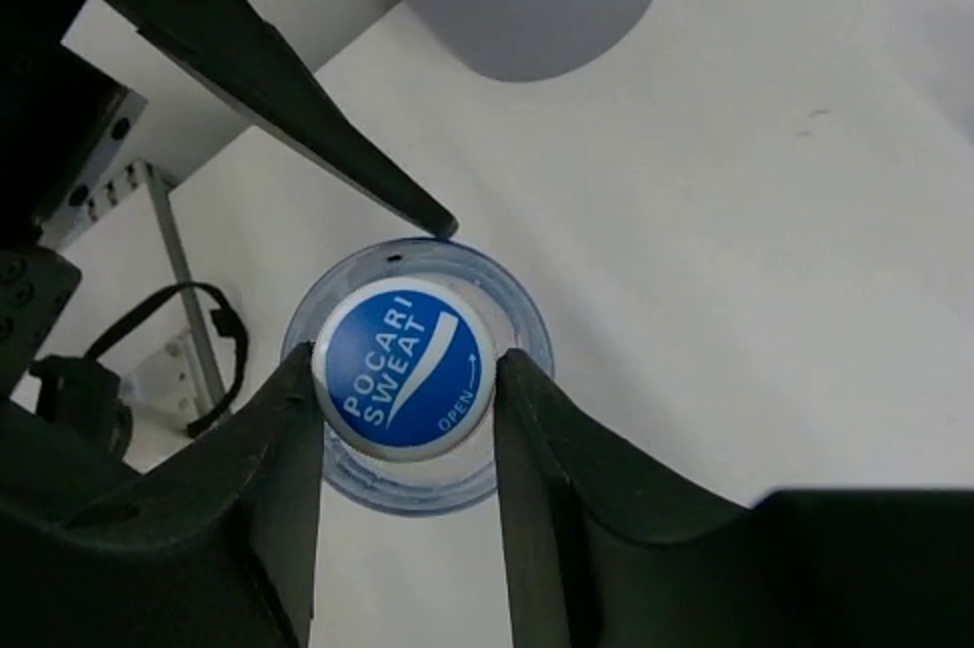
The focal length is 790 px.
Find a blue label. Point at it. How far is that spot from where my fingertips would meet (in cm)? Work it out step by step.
Where the fingertips would meet: at (411, 362), depth ≈ 14.9 cm
Blue label: at (405, 359), depth ≈ 12.3 cm
Forward = object depth - fingertip depth = 12.3 - 14.9 = -2.6 cm
Right of the fingertips ≈ -0.1 cm
Down from the fingertips ≈ -0.4 cm
Straight-line distance = √(forward² + right² + down²) = √((-2.6)² + (-0.1)² + (-0.4)²) = 2.6 cm
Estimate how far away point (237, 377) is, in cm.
64.7
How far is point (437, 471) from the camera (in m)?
0.163
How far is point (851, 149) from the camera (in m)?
0.484
